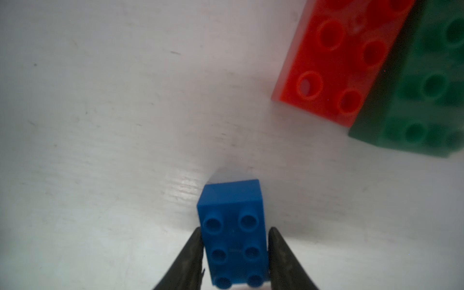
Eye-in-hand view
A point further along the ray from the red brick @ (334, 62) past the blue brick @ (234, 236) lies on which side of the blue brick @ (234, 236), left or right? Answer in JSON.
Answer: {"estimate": "left"}
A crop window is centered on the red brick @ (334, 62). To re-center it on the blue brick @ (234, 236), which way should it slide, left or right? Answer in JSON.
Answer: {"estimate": "left"}
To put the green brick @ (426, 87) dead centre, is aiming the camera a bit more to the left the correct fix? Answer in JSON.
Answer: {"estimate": "no"}
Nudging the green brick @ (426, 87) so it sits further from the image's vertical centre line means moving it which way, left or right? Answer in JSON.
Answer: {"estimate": "right"}
